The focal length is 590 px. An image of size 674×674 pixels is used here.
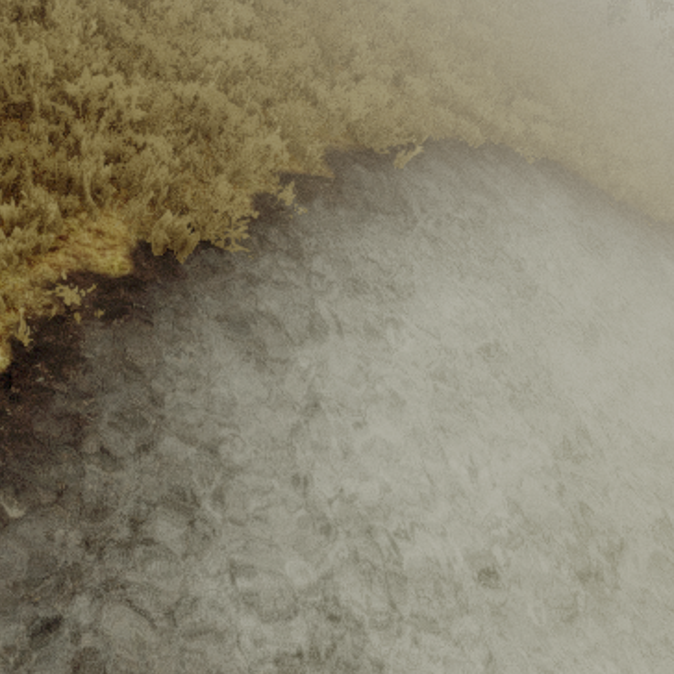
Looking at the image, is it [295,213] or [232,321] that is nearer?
[232,321]

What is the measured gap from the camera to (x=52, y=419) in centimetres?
420

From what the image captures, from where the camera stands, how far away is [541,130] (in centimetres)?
1236

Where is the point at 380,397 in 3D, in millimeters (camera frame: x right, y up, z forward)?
(453, -623, 6000)

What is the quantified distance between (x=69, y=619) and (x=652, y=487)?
6.84 metres

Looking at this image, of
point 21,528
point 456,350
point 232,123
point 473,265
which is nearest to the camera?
point 21,528

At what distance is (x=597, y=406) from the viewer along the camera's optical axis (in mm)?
7918

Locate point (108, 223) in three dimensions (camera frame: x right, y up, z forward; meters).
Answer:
(-2.07, 1.02, 5.53)

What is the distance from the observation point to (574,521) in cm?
630

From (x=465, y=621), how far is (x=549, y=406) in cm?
335

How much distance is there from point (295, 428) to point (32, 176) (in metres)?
3.25

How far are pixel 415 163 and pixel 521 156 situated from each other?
12.0 feet

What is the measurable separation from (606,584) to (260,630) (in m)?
3.87

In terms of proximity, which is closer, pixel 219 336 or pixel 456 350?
pixel 219 336

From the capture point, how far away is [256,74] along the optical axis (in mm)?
8157

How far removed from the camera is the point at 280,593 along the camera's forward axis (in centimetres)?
424

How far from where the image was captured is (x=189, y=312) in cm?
540

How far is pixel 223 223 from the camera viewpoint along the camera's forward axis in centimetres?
575

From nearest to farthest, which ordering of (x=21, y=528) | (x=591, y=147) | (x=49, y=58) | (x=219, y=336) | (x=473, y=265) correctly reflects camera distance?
(x=21, y=528)
(x=219, y=336)
(x=49, y=58)
(x=473, y=265)
(x=591, y=147)

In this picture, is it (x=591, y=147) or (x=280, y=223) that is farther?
(x=591, y=147)

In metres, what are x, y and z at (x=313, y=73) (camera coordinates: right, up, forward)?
(-0.34, 4.11, 9.52)

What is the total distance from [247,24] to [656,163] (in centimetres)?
1229

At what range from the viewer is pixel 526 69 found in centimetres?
1421
